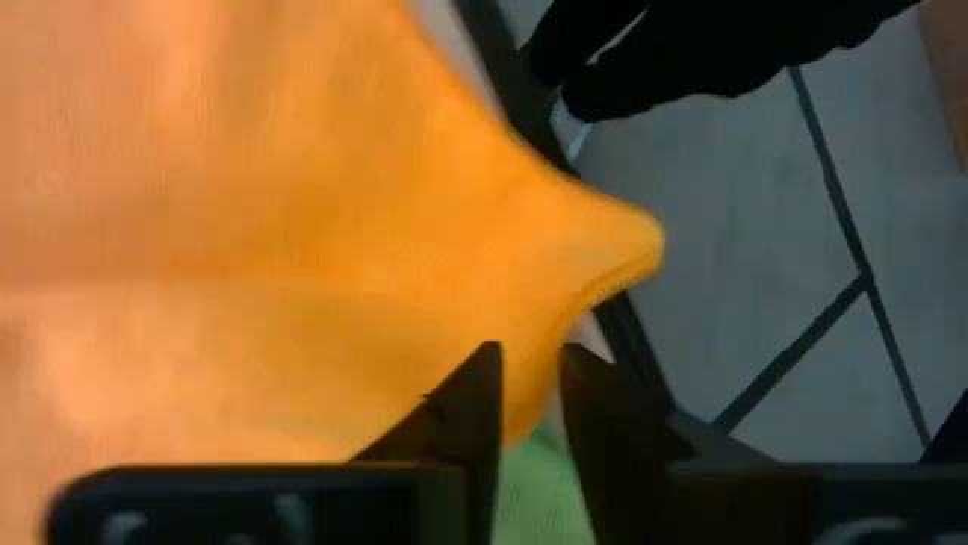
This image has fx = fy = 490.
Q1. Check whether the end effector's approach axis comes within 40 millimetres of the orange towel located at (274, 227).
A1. no

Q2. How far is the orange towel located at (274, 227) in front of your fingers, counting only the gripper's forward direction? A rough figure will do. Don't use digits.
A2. forty-four millimetres

